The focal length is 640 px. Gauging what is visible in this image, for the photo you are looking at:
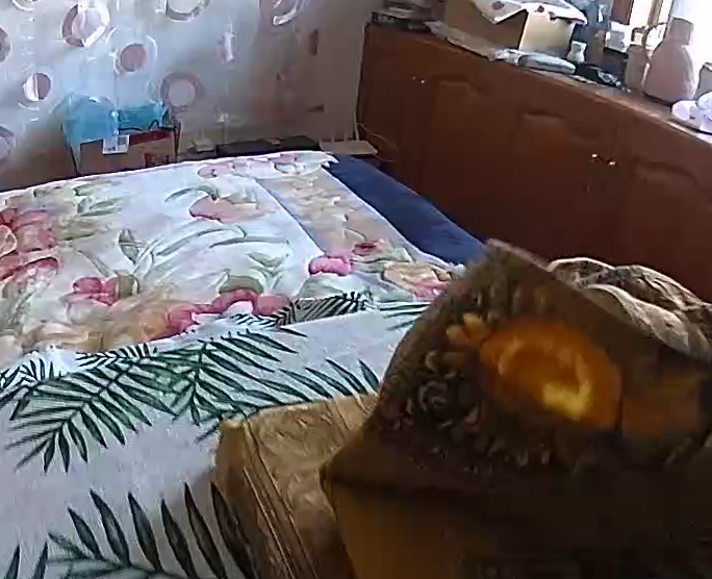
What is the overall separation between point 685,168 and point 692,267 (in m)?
0.211

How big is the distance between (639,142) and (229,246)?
2.911 ft

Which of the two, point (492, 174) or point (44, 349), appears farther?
point (492, 174)

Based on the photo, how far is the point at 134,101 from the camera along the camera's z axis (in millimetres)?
1820

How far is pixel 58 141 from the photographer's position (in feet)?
5.721

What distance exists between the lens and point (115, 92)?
1.780 m

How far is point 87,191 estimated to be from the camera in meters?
1.194

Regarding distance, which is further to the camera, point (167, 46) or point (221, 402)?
point (167, 46)

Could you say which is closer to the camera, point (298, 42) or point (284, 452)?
point (284, 452)

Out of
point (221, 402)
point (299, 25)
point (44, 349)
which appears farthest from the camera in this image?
point (299, 25)

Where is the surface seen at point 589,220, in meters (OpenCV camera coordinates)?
(0.539, -0.178, 1.447)

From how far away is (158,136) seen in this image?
1704mm

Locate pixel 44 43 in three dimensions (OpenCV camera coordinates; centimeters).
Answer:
(-88.8, -74.3, 160.2)

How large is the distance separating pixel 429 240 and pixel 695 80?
0.859 m

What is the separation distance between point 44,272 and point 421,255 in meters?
0.596

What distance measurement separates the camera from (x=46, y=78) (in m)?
1.651

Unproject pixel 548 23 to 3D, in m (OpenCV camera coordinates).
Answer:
(0.489, -0.749, 1.606)

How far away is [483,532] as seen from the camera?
0.533 ft

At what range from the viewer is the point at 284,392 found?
0.289 metres

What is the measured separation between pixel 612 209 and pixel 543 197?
21.8 cm

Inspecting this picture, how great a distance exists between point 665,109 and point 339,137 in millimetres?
1157

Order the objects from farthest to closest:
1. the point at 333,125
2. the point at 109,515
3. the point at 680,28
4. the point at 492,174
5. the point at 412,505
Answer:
1. the point at 333,125
2. the point at 492,174
3. the point at 680,28
4. the point at 109,515
5. the point at 412,505

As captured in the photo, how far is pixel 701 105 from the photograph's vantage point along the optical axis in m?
1.233
